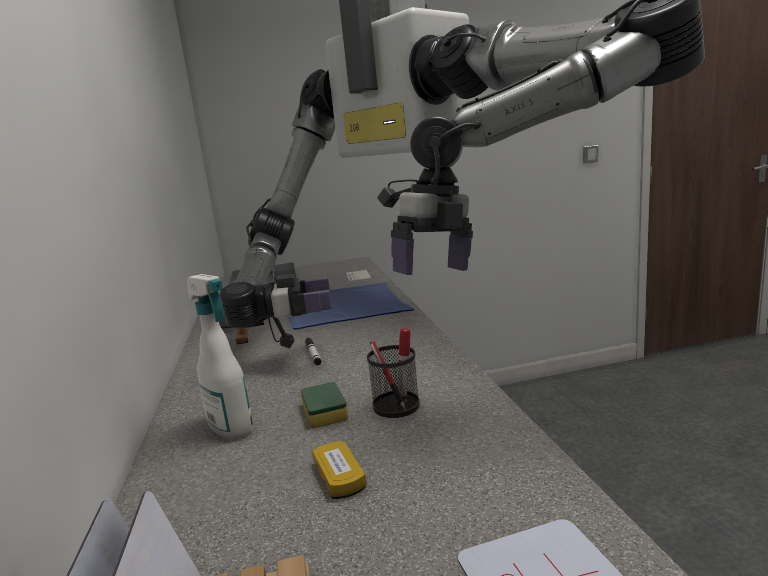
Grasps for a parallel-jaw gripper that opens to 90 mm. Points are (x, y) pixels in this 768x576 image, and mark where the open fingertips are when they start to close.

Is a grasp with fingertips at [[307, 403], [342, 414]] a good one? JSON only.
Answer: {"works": false, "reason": "too_narrow"}

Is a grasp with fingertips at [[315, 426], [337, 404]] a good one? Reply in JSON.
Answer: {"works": false, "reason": "finger_hits_object"}

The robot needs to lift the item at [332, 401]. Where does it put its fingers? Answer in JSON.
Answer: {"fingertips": [[299, 414], [348, 403]]}

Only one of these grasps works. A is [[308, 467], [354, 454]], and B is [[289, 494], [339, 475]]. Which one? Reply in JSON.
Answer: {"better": "A", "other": "finger_hits_object"}

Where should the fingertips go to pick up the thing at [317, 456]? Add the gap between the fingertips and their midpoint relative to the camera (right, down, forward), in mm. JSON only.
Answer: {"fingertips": [[313, 481], [362, 465]], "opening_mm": 72, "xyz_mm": [-63, 257, 724]}

